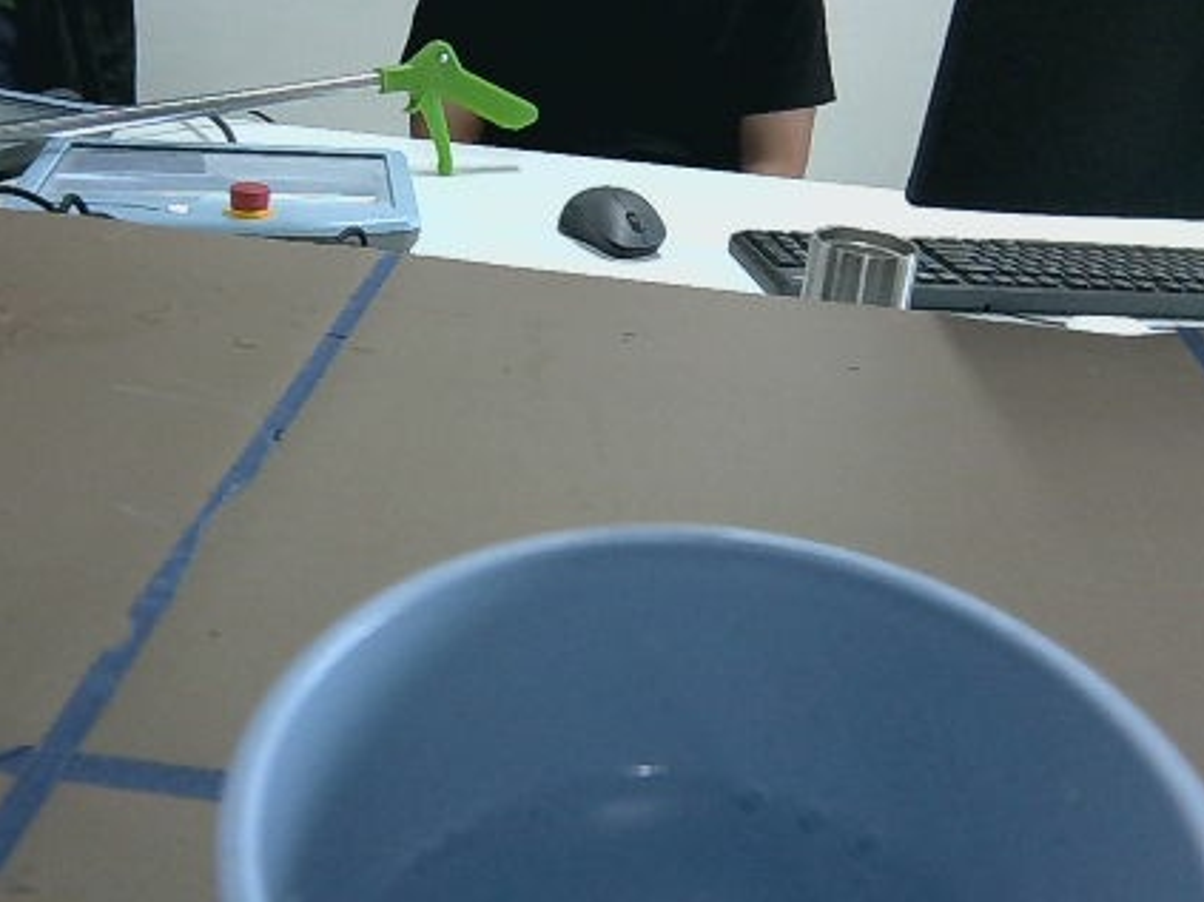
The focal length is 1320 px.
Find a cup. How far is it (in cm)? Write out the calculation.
Pixel: (627, 781)
Edges: (229, 782), (1199, 782)
Apparent span = 1199 - 229 = 970 px
True span ~ 11.2 cm
Depth = focal length * true span / apparent span = 1320 * 11.2 / 970 = 15.2 cm
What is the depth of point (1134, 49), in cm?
69.6
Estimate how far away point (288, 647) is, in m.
0.356
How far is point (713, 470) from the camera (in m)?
0.480
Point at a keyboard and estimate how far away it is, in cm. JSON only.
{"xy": [969, 271], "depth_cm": 102.6}
